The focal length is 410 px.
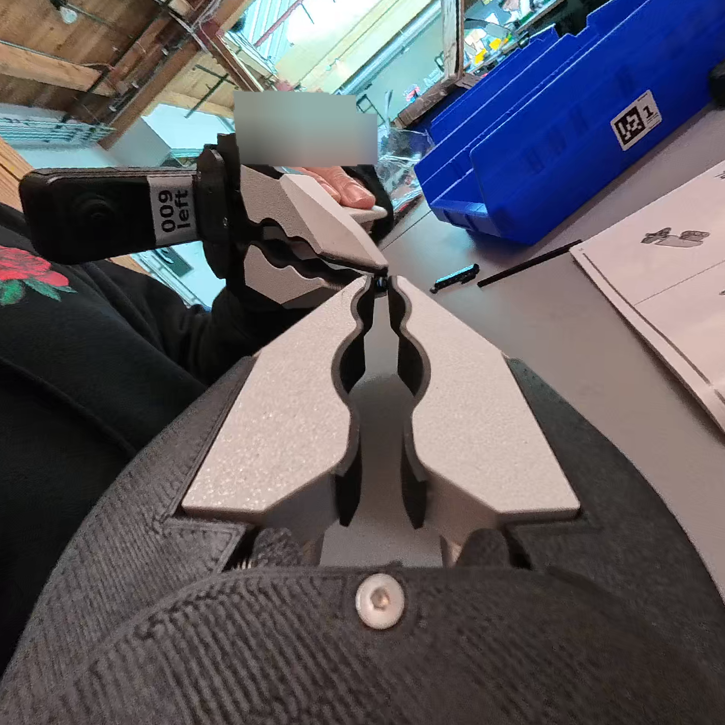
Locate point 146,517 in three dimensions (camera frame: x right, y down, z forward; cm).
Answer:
(-3.2, 2.3, 6.7)

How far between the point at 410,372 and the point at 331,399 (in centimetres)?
2.8

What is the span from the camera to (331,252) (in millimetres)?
156

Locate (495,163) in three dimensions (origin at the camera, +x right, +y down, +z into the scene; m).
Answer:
(0.108, -0.162, 0.310)

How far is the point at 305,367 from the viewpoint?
0.304ft

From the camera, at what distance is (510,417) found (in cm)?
8.0

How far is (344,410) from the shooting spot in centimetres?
8.3

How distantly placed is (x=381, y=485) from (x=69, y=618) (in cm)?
21.9

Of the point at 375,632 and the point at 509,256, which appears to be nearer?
the point at 375,632

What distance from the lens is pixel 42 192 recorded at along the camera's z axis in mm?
183

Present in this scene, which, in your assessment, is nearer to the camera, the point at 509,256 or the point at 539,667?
the point at 539,667

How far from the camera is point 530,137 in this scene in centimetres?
30.5

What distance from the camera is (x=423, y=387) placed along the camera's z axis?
0.293 feet

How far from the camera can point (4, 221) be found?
0.325 metres

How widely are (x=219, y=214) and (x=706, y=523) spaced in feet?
0.817

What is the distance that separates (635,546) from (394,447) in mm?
227

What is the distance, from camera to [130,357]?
307 millimetres

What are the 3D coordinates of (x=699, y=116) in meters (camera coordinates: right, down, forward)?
(0.283, -0.206, 0.307)

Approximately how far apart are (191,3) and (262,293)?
557.6cm

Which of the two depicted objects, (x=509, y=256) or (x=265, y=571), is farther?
(x=509, y=256)

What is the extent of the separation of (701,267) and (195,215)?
285 millimetres
